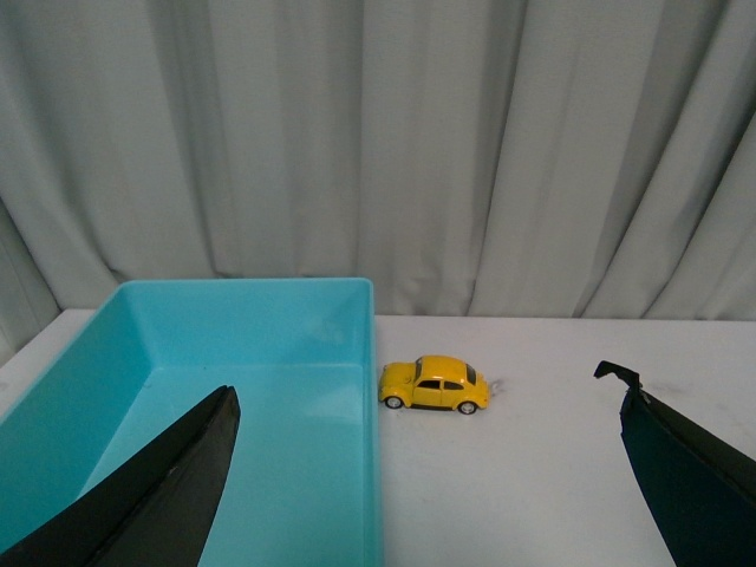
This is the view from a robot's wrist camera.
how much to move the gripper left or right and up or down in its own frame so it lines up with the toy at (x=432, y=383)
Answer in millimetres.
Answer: You'd move 42 mm to the right and 220 mm down.
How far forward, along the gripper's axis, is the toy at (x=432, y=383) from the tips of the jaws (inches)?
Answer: 10.0 in or so.
